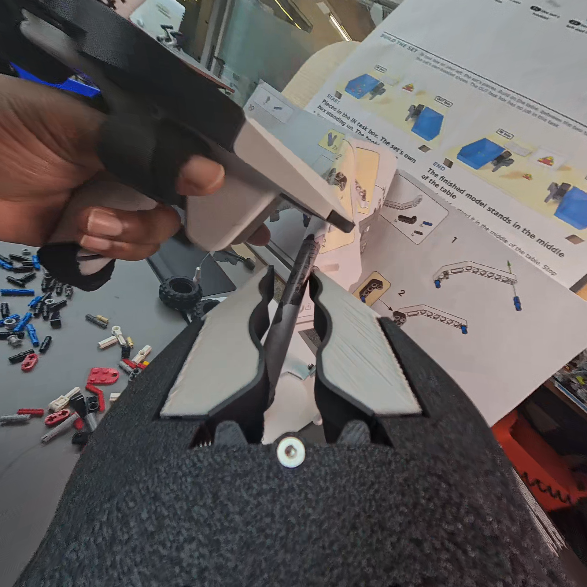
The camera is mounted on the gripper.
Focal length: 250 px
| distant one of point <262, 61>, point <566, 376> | Point <262, 61>. |
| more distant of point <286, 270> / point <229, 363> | Point <286, 270>. |
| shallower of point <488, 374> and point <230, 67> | Point <488, 374>. |
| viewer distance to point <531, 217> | 189mm. |
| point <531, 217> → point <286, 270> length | 197mm. |
